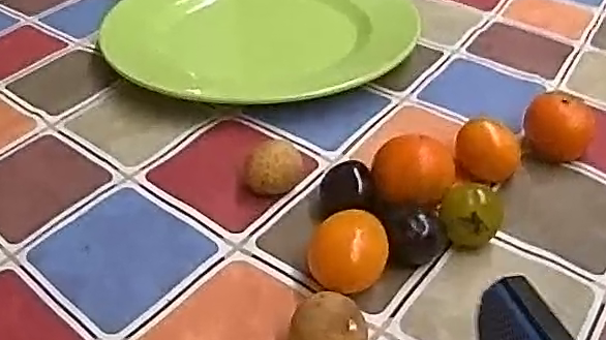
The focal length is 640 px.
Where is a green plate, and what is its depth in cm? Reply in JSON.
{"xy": [251, 31], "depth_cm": 45.3}
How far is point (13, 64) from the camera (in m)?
0.449
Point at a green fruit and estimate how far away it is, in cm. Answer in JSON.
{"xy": [470, 213], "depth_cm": 25.7}
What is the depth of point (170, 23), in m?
0.466
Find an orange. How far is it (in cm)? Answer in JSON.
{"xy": [349, 246], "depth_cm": 24.4}
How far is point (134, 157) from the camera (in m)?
0.343
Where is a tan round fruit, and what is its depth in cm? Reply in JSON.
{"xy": [326, 326], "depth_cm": 21.3}
